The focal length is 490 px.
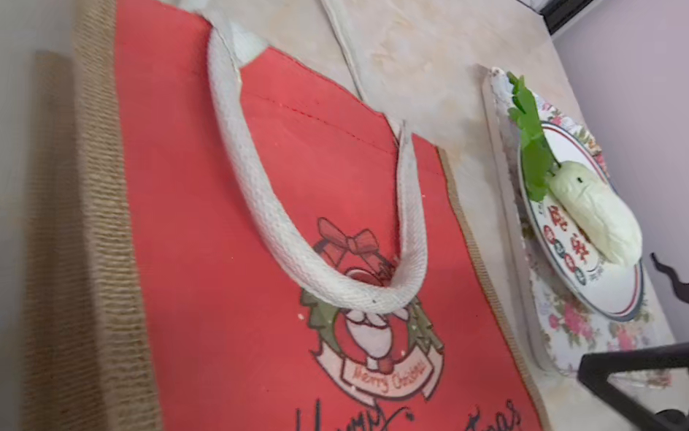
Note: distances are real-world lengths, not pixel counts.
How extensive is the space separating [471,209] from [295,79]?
0.611 feet

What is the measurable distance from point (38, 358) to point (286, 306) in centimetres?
8.8

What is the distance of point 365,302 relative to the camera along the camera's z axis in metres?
0.227

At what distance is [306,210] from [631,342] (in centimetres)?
38.6

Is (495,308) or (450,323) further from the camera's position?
(495,308)

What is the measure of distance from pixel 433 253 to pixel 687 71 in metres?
0.533

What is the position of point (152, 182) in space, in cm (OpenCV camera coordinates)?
(-6.6, -1.0, 18.7)

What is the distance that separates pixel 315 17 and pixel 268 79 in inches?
5.46

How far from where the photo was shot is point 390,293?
9.48 inches

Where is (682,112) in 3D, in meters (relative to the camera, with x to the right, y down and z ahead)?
(0.451, -0.128, 0.601)

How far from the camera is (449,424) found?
23.5 centimetres

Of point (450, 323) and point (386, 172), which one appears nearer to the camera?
point (450, 323)

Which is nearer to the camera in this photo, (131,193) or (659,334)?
(131,193)

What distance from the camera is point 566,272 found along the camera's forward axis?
1.368 ft

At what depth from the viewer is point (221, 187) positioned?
20.7cm

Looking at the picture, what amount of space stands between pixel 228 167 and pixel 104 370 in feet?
0.312

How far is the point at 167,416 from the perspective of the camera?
0.149 metres

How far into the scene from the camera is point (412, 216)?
296mm

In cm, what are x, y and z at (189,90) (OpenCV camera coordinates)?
(-6.3, -4.9, 22.1)

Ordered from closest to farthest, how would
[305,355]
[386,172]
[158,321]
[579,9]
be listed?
[158,321]
[305,355]
[386,172]
[579,9]

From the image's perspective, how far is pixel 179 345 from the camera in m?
0.162

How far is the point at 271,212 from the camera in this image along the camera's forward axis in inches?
8.09

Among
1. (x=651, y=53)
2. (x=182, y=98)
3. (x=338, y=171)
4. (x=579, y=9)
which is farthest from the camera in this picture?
(x=579, y=9)
